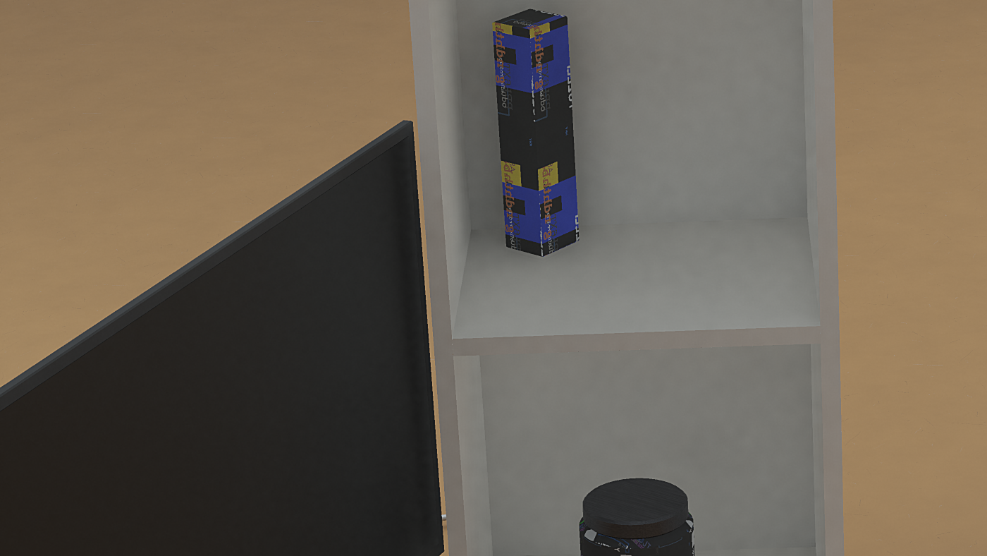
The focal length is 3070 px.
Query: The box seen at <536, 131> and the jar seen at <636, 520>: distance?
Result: I'd say 31cm.
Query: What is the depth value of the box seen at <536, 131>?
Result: I'd estimate 234cm.
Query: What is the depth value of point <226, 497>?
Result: It's 202cm away.
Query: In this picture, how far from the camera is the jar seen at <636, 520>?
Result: 231cm, roughly.
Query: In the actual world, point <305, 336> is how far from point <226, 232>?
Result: Around 128cm, point to point.
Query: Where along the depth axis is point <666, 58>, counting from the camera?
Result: Close to 239cm.
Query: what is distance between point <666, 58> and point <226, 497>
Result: ~57cm
